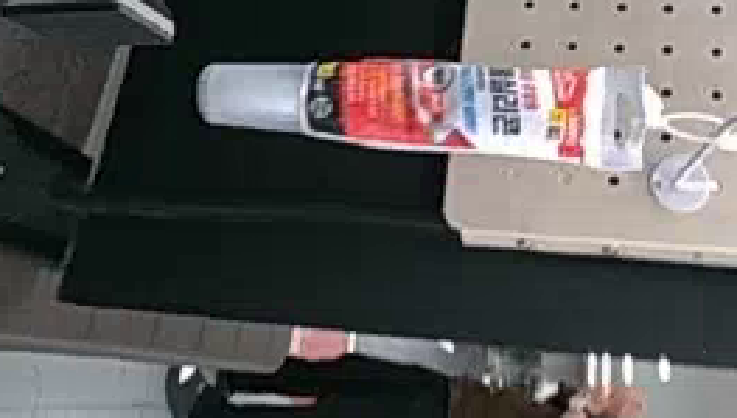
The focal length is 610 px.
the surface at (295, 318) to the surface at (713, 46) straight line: 31.1 centimeters
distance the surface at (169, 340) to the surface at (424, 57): 36.2 centimeters
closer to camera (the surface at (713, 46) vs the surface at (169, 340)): the surface at (713, 46)
